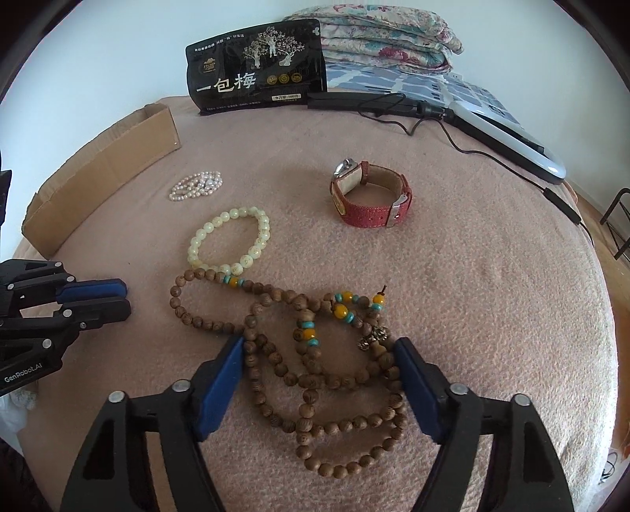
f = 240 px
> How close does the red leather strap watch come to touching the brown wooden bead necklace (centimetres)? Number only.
5.1
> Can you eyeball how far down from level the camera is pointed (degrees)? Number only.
52
